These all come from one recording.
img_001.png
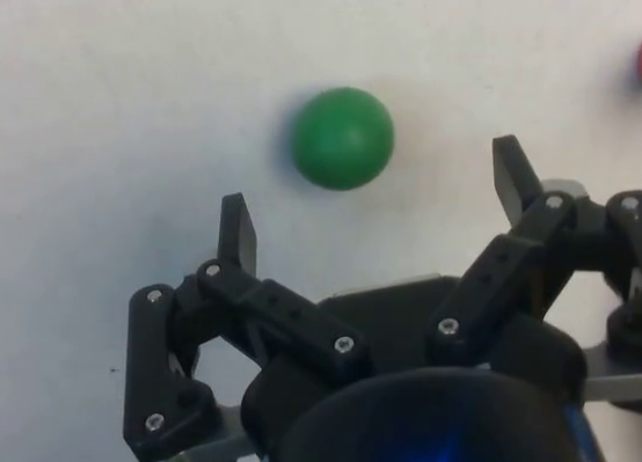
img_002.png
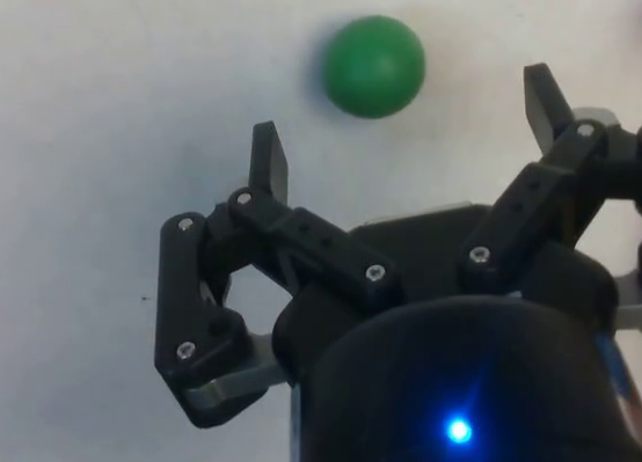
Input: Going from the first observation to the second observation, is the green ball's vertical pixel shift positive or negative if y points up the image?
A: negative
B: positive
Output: B: positive
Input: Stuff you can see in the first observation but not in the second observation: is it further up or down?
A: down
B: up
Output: B: up
